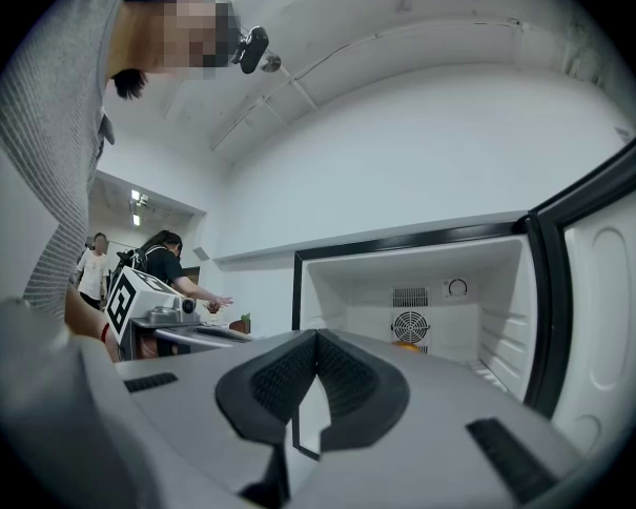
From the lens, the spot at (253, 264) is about 160.7 cm away.
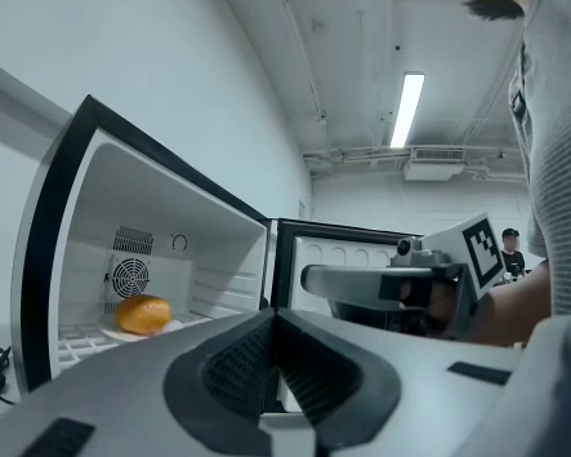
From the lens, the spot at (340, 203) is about 501.3 cm away.
